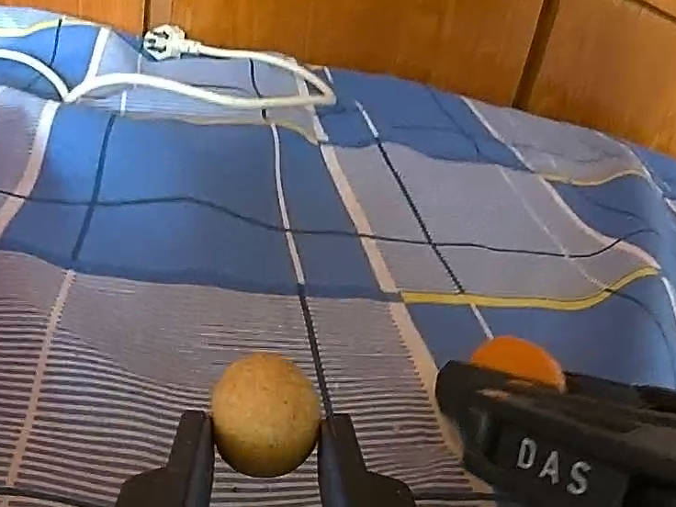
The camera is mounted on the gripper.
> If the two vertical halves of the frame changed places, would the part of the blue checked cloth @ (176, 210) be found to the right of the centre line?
yes
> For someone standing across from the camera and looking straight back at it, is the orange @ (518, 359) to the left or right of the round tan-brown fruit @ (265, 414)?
left
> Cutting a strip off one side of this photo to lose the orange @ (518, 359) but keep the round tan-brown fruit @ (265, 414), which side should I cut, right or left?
right
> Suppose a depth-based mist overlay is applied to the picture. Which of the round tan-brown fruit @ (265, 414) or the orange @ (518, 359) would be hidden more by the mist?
the orange
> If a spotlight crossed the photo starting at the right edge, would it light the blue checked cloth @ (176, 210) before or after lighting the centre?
after
